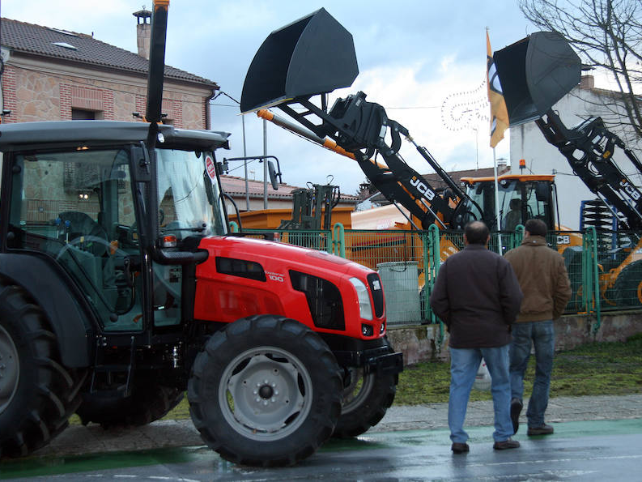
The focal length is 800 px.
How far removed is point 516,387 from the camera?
7059 mm

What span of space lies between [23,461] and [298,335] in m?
2.49

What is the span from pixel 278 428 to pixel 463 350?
1.64 metres

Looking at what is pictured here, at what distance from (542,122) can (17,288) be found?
13.3 meters

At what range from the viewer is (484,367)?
301 inches

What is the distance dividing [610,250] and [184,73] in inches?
939

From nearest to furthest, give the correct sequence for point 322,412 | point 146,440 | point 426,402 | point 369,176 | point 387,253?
point 322,412
point 146,440
point 426,402
point 387,253
point 369,176

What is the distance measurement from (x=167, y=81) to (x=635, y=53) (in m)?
21.8

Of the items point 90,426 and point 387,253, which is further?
point 387,253

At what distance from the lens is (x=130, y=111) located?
104 feet

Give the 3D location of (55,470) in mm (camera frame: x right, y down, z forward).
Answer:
(-2005, 1730, 6068)

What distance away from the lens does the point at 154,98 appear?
6.06m

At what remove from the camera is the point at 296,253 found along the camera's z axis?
21.3 feet

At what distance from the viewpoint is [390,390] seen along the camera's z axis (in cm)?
703

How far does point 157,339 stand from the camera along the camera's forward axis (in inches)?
254

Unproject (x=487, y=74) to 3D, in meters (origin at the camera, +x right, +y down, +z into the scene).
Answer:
(3.09, -3.08, 14.85)

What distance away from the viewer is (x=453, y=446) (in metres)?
6.43

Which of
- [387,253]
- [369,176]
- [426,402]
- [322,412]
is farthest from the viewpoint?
[369,176]

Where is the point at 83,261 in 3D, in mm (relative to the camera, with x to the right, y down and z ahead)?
(-1949, 166, 6599)

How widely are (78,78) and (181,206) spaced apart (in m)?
25.8

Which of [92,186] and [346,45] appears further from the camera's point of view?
[346,45]

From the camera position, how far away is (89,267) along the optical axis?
659 cm

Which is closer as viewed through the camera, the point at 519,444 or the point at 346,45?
the point at 519,444
